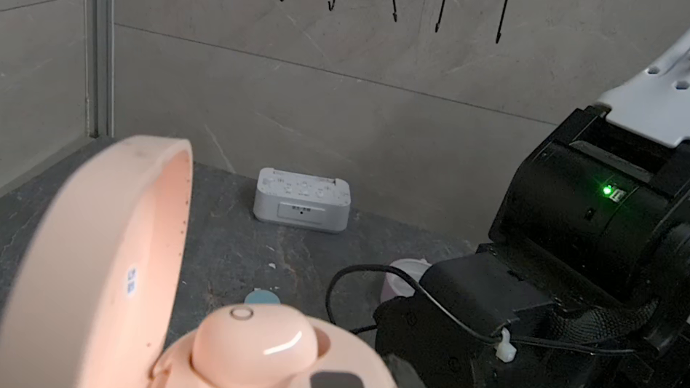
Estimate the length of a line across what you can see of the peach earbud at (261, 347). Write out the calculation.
Real size ≈ 2.1 cm
Edge pixels: (192, 351), (317, 344)
Size in the image = √((317 - 192)² + (351 - 344)²) = 125 px
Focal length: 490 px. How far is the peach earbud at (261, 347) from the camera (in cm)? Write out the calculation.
Depth = focal length · real size / size in the image = 490 · 2.1 / 125 = 8.2 cm
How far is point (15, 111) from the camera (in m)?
0.72
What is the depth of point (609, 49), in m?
0.66
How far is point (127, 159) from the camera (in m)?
0.08
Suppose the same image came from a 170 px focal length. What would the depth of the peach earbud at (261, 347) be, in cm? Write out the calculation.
Depth = focal length · real size / size in the image = 170 · 2.1 / 125 = 2.9 cm
